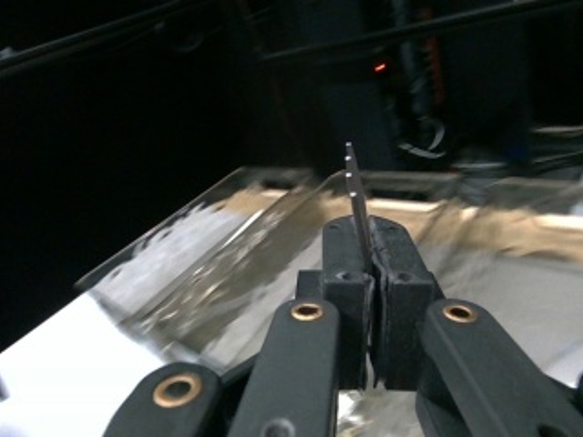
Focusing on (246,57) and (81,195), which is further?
(246,57)

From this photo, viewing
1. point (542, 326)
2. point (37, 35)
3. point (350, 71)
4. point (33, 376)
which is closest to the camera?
point (542, 326)

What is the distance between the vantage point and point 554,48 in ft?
4.900

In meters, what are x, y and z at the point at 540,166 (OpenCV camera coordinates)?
(1.033, -0.216, 1.567)

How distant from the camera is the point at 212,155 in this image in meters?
1.500

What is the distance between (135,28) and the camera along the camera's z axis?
117.9 centimetres

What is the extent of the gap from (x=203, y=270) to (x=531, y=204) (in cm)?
30.1

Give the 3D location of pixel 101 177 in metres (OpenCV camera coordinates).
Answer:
(-0.574, -0.125, 1.242)

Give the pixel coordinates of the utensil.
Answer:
(354, 186)

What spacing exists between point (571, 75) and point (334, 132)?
0.993 metres

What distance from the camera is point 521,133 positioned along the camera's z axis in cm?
140.3

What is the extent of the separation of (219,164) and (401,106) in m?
0.769

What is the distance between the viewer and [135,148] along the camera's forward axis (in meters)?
1.296

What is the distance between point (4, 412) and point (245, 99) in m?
1.257

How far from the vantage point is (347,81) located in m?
1.365

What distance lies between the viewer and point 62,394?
0.429 meters

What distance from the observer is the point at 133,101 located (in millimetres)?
1261

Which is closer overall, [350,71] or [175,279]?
[175,279]
